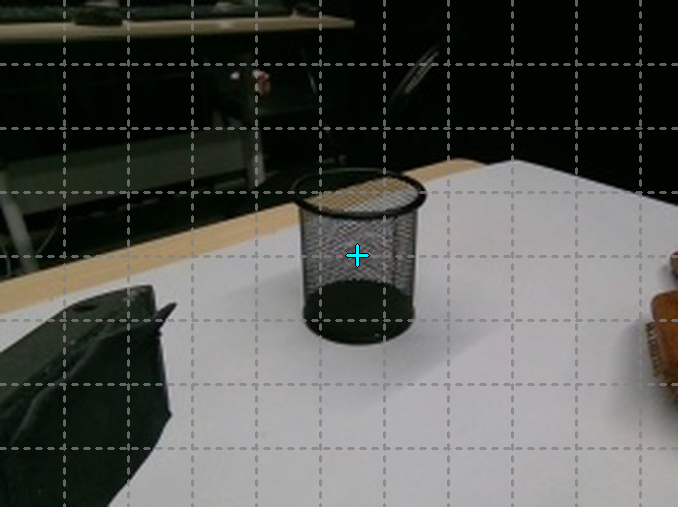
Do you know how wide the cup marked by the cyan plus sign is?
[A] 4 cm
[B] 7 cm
[B] 7 cm
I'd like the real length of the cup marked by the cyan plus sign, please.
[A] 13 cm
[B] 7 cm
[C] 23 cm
[A] 13 cm
